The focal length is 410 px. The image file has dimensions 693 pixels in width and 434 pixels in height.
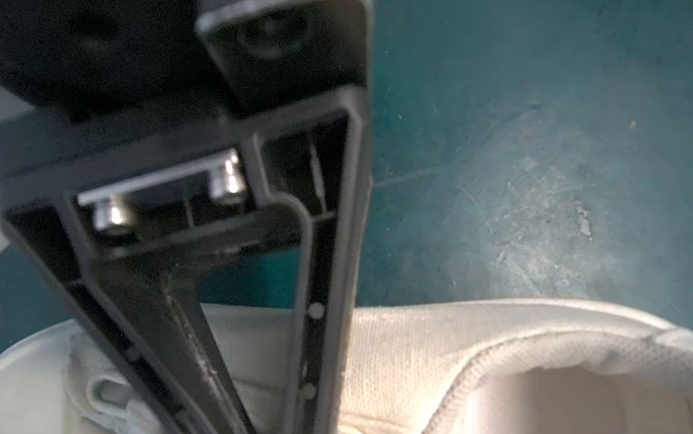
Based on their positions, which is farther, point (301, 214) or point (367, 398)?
point (367, 398)

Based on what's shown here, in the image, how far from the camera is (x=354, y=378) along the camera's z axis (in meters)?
0.10

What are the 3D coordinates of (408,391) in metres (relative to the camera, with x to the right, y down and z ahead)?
(0.015, 0.039, 0.095)

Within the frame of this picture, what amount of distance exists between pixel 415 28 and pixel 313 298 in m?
0.16

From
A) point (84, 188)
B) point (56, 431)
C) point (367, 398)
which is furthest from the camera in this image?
point (56, 431)

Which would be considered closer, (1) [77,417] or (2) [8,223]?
(2) [8,223]

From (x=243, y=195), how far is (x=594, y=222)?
162mm

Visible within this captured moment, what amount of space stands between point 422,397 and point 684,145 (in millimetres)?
162

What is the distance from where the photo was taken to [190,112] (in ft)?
0.21

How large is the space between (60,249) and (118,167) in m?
0.02

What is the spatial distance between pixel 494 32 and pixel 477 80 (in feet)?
0.07

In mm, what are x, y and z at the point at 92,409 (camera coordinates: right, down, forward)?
(-81, 56, 115)

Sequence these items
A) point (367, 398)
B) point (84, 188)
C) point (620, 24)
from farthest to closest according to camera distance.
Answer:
1. point (620, 24)
2. point (367, 398)
3. point (84, 188)

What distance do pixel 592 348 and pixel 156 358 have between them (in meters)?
0.10

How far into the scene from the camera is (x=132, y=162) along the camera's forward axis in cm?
6.2

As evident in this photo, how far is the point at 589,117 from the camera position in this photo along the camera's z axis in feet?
0.62

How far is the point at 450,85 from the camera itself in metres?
0.20

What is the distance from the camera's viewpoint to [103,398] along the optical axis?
114 mm

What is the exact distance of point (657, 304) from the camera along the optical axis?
0.17m

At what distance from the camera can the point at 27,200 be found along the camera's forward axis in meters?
0.06

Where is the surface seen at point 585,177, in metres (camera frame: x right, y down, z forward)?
(0.096, -0.013, 0.183)

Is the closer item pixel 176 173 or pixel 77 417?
pixel 176 173

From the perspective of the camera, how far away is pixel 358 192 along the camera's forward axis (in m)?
0.07
